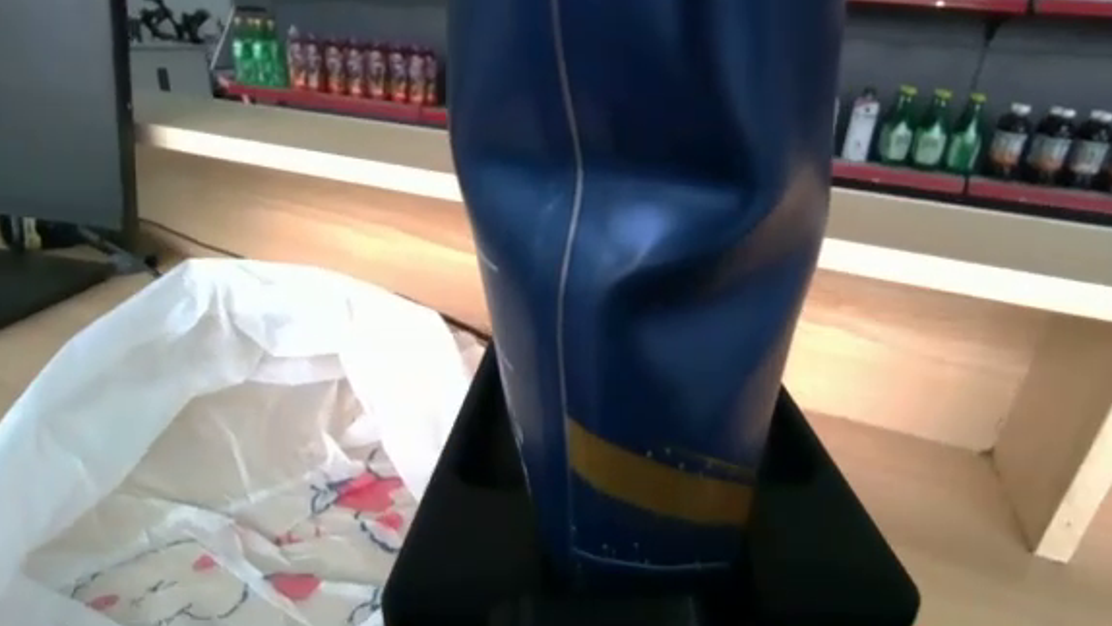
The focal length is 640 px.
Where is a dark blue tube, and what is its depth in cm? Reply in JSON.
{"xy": [644, 76], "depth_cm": 4.5}
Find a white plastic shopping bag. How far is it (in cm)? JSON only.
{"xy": [192, 481], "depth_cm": 39.9}
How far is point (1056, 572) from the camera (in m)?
0.382
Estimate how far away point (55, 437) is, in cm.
34.0
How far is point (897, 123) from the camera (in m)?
1.405
